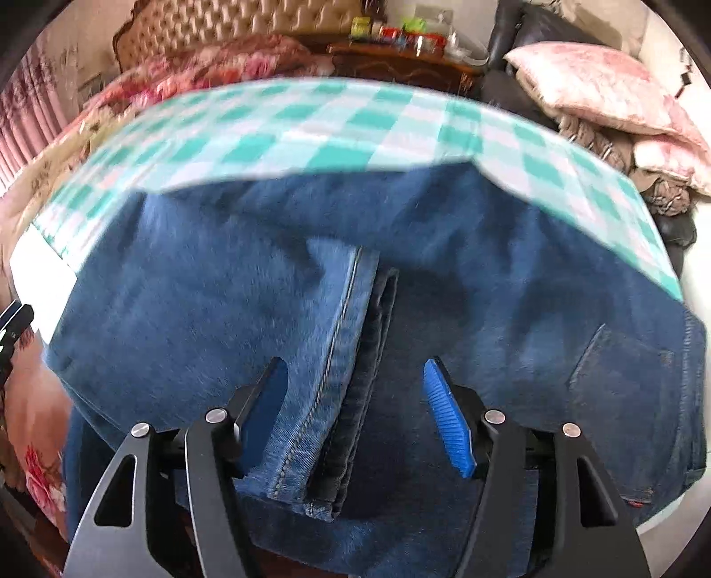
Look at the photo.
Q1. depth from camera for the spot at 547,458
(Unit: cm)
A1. approximately 5.7 centimetres

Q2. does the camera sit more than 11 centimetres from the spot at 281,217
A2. yes

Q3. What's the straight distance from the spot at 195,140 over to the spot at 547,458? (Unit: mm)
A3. approximately 464 millimetres

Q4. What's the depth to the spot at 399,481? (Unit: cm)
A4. approximately 10.8 centimetres

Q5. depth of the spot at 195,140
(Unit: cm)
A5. approximately 29.6 centimetres

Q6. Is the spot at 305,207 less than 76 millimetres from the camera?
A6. no

